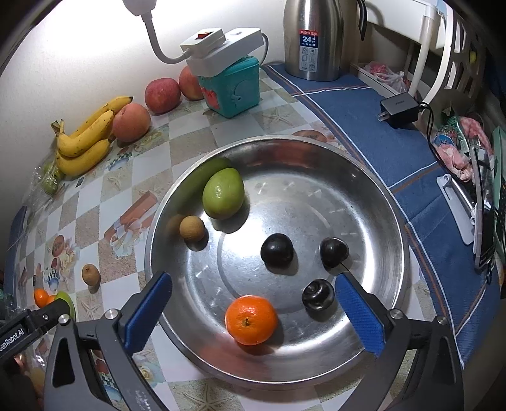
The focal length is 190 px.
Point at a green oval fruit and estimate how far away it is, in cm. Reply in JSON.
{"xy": [224, 190], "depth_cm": 17.1}
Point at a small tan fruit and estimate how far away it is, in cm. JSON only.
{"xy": [192, 230], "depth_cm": 17.1}
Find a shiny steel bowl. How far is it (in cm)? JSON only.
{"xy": [308, 192], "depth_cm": 19.5}
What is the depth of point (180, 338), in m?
0.121
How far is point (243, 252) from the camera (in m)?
0.178
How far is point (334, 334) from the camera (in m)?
0.131
